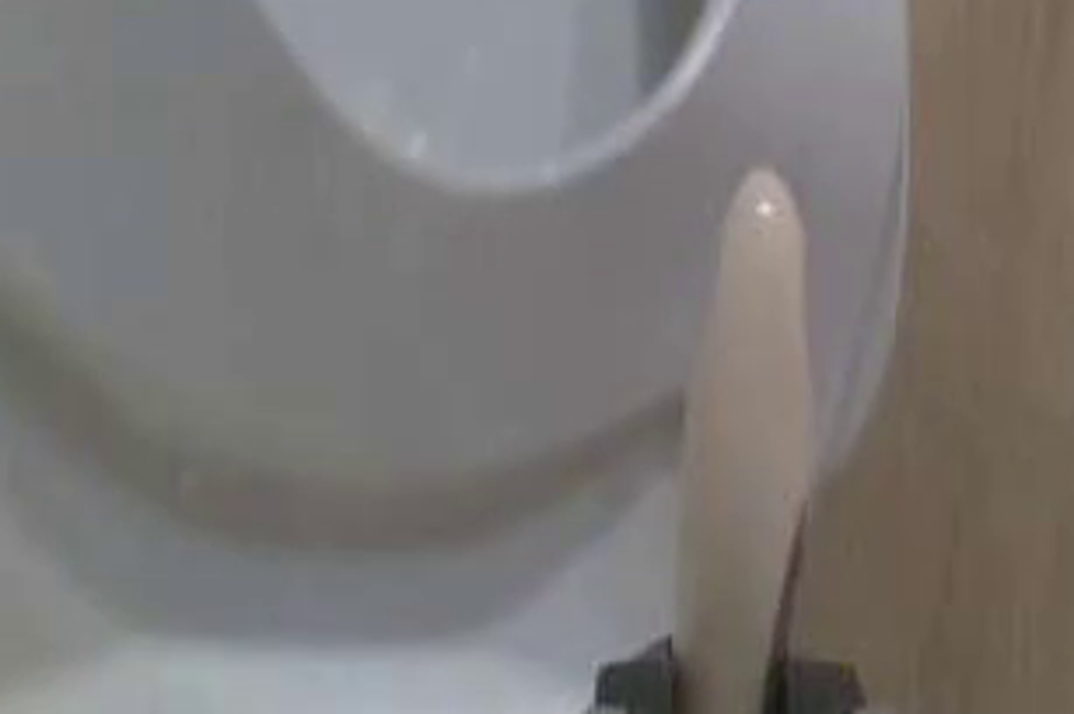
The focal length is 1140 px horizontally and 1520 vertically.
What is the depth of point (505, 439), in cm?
34.0
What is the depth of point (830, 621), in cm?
83.4
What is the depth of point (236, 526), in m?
0.317
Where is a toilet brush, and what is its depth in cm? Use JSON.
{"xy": [743, 435], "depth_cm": 20.0}
